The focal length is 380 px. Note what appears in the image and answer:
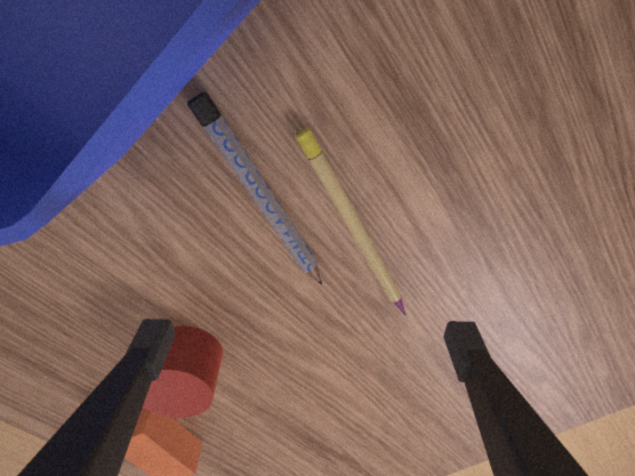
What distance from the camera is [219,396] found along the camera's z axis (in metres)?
0.301

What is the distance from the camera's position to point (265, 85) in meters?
0.177

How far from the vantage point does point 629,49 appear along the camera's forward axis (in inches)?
6.81

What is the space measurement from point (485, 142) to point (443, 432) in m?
0.264

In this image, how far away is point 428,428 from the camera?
1.094 ft

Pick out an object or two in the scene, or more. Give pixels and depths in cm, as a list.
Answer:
- block [163, 448]: 29.2 cm
- pencil [252, 180]: 19.2 cm
- pen [347, 214]: 20.6 cm
- cylinder [186, 374]: 23.1 cm

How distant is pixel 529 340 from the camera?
0.276 meters

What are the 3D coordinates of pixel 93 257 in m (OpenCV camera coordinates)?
(-0.132, 0.011, 0.227)

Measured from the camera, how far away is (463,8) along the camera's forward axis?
16.3cm

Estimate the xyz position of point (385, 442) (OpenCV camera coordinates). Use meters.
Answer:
(0.061, 0.184, 0.343)

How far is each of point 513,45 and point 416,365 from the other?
8.58 inches

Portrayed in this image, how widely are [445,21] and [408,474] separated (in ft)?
1.282

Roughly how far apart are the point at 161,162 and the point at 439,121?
14.2 centimetres

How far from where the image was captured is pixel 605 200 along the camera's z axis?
8.47 inches

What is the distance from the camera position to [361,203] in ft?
0.696

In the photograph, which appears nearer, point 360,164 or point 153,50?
point 153,50
